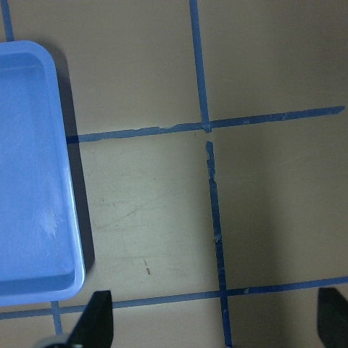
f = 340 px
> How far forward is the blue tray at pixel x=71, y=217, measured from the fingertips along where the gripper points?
0.266 meters ahead.
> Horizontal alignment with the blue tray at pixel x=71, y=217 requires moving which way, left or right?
Left!
